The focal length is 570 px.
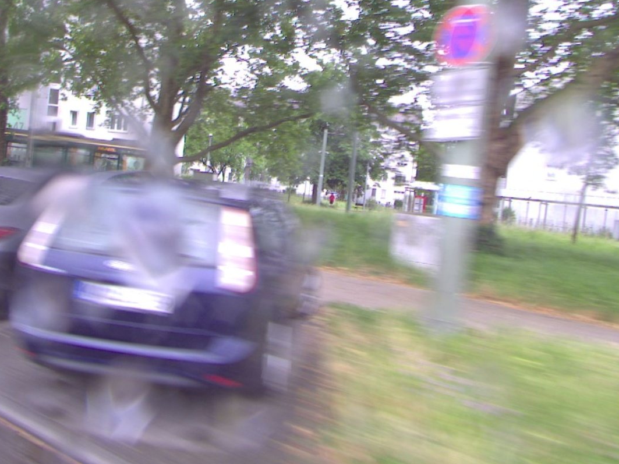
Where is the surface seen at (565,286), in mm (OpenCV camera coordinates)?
(3894, 791, 9062)

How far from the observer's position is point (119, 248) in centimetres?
348

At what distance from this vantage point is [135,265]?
340cm

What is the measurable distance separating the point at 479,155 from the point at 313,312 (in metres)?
2.79

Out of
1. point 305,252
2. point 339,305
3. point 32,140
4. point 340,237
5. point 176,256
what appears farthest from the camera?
point 32,140

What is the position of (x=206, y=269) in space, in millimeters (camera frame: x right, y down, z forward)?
(-623, 216, 3431)

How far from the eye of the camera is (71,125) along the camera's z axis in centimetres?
4650

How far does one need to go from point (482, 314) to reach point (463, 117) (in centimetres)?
338

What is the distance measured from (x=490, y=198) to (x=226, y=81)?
66.0 ft

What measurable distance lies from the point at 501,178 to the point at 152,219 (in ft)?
34.5

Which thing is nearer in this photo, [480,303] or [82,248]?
[82,248]

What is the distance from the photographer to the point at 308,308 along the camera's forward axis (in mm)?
6858

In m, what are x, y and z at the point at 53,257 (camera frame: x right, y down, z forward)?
(-1.57, 0.15, 3.43)

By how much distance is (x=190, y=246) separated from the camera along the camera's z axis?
368 cm

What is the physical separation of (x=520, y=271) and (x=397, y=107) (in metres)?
12.1

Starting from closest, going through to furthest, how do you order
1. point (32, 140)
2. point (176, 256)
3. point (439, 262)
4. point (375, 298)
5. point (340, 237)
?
point (176, 256), point (375, 298), point (439, 262), point (340, 237), point (32, 140)

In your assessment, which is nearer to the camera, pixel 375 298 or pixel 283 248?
pixel 283 248

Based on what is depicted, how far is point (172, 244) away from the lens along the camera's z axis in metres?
3.66

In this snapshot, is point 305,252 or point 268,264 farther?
point 305,252

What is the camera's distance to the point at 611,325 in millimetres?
8175

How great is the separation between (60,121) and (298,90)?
33755mm

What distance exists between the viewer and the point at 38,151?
35.4m

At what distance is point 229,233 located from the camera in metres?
3.50
